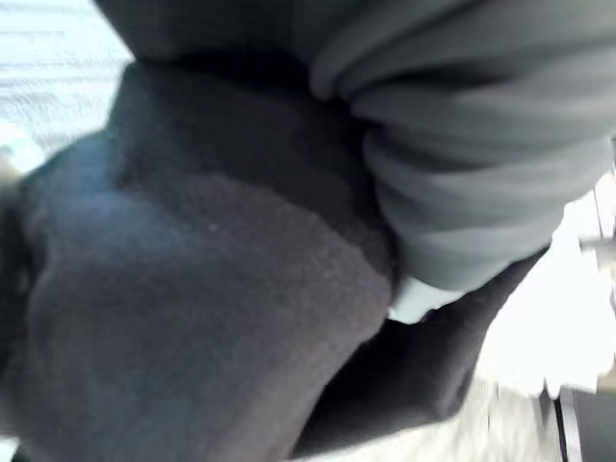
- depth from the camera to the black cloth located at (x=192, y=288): 66 millimeters.
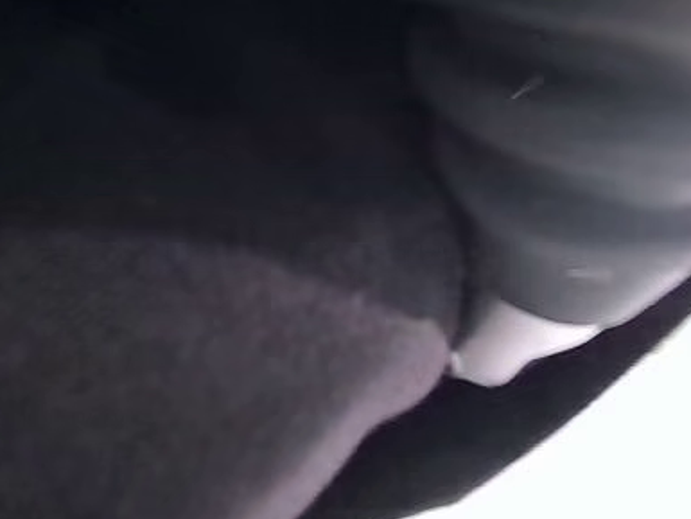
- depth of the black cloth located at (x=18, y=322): 67 millimeters.
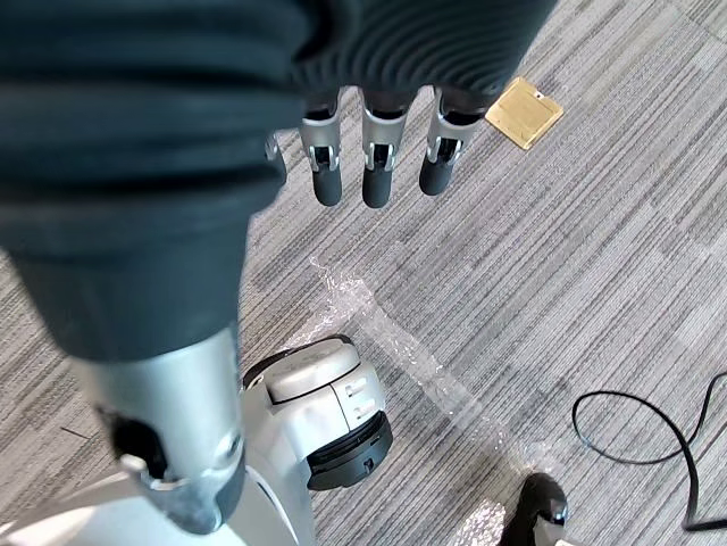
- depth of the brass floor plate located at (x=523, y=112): 711 millimeters.
